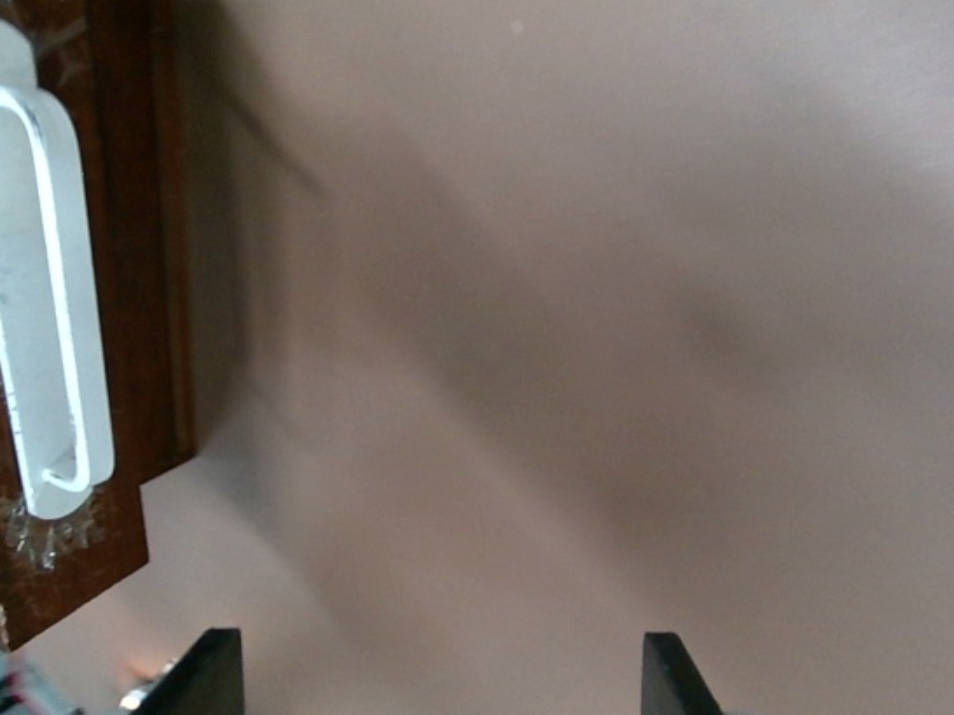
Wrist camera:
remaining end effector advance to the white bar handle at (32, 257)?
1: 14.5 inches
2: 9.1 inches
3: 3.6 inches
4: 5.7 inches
4

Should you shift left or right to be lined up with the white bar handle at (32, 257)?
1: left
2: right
1

